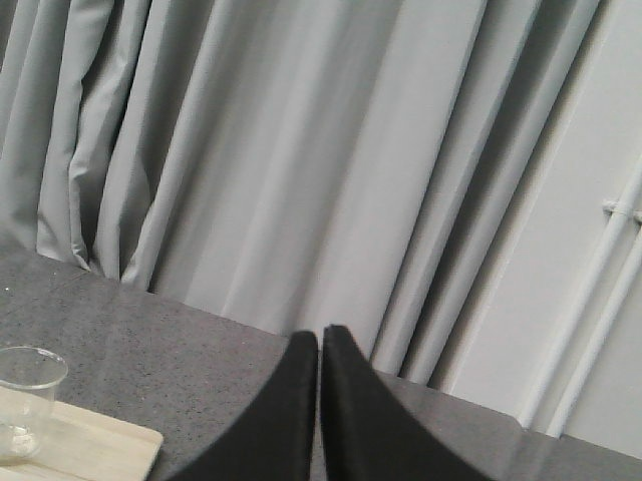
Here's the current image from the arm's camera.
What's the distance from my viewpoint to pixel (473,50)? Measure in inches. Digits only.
26.3
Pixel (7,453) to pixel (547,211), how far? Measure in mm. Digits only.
672
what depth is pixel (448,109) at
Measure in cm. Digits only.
66.6
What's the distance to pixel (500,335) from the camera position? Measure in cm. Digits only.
73.5
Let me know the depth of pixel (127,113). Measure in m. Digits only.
0.669
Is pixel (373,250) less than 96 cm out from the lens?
yes
